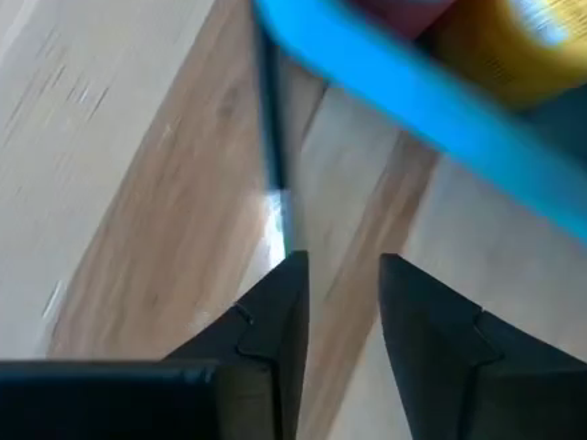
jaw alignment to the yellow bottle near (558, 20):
right 46 mm, then up 61 mm
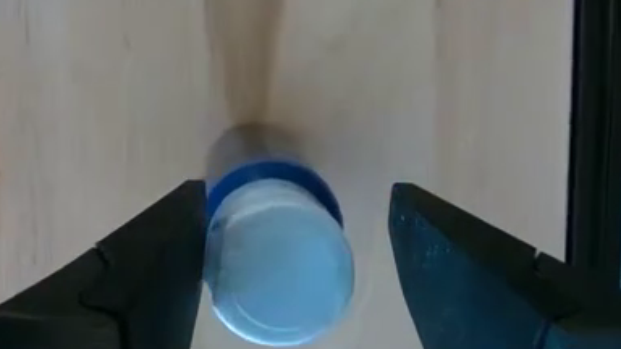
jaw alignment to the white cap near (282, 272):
left 4 mm, then down 2 mm
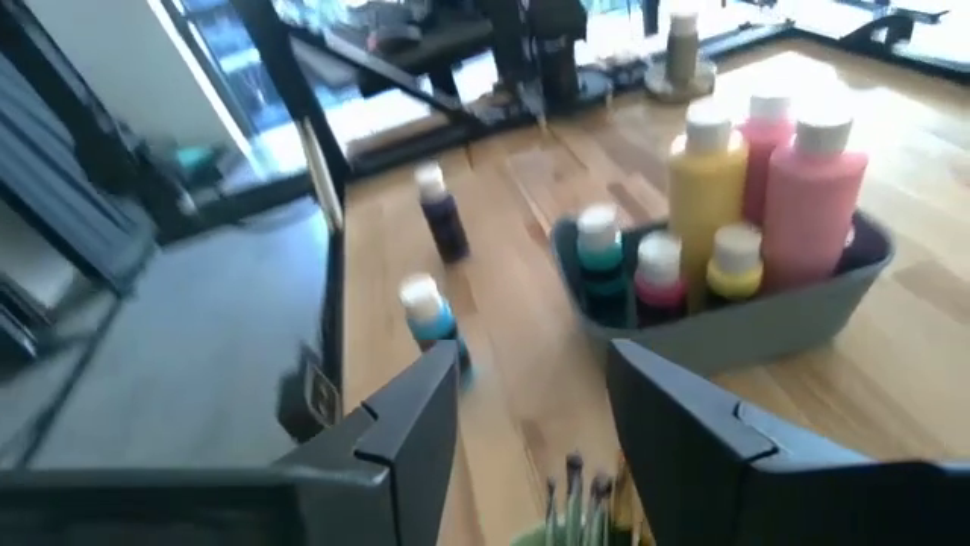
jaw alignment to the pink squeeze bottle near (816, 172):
right 172 mm, then up 12 mm
